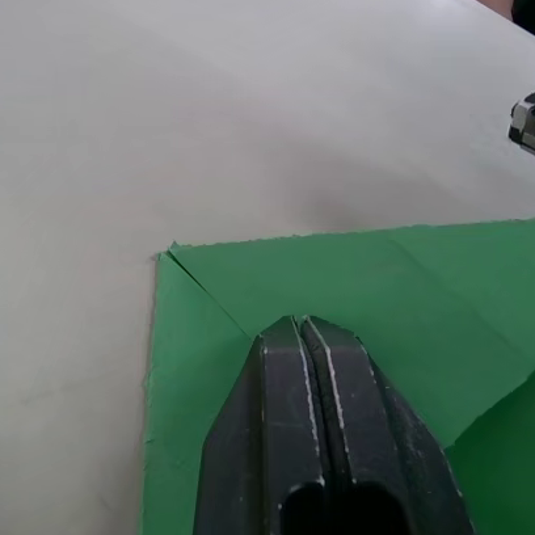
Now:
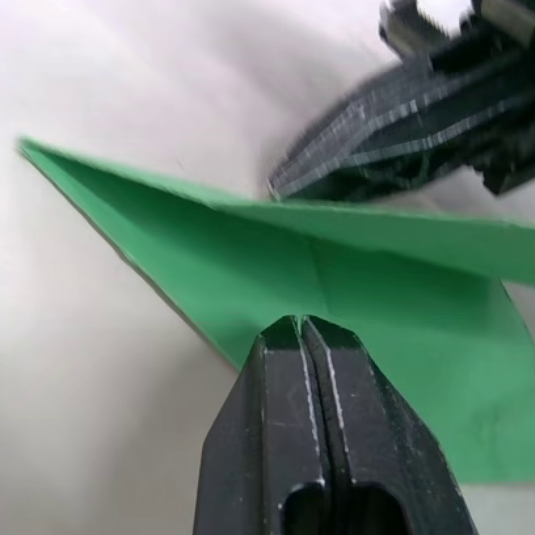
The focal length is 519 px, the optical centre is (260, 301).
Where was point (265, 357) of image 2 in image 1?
on the gripper
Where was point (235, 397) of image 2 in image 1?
on the gripper
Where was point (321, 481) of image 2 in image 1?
on the gripper
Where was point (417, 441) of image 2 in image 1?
on the gripper
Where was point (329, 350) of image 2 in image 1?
on the gripper
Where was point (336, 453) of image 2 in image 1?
on the gripper
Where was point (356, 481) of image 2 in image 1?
on the gripper
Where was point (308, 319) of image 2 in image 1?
on the gripper
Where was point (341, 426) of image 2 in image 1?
on the gripper
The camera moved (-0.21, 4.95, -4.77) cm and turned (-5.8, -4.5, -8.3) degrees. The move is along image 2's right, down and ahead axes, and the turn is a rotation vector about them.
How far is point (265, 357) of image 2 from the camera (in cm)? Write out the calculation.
Match in image 1: it moves with the camera, so can't triangulate
Estimated depth ≈ 7.2 cm
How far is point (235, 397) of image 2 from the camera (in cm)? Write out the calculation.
Match in image 1: it moves with the camera, so can't triangulate
Estimated depth ≈ 7.2 cm
